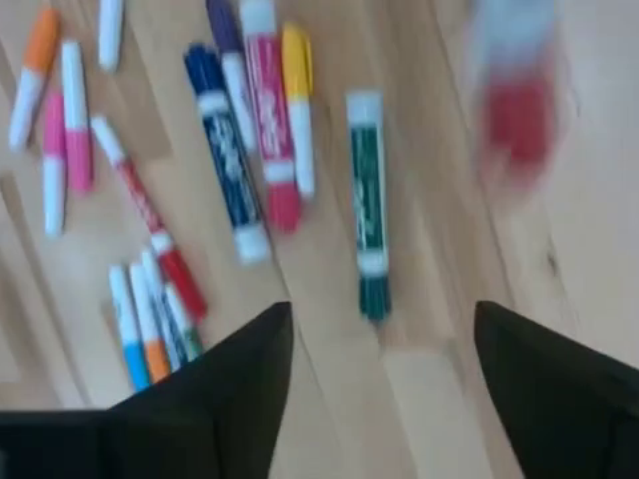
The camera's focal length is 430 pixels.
To sit at the horizontal centre of the frame, the blue marker at (x=200, y=59) should move right.
In order to be centred horizontally, the red marker at (x=173, y=265) would have to be shifted to the right.
Vertical direction of the blue marker at (x=200, y=59) from the red marker at (x=173, y=265) in the frame: up
